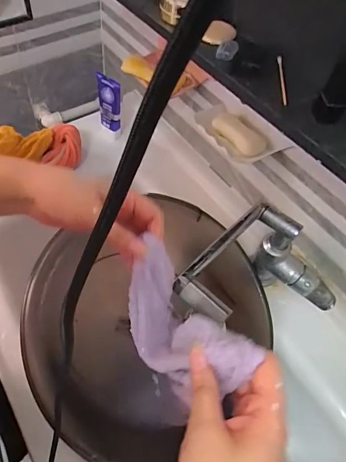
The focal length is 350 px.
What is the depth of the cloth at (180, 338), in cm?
31.3
